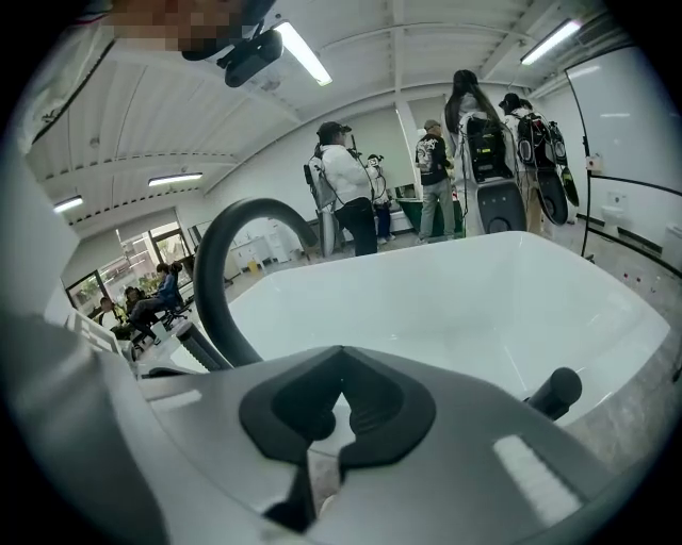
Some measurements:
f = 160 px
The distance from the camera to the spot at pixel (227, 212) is 0.4 feet.
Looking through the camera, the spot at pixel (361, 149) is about 8.5 feet away.
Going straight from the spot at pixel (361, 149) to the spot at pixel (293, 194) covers 5.3 feet.
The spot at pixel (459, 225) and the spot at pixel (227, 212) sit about 9.1 feet from each other.
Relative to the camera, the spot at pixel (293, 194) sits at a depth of 10.3 feet.
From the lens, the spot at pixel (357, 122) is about 7.8 feet away.
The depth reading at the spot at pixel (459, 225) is 6.8 feet.
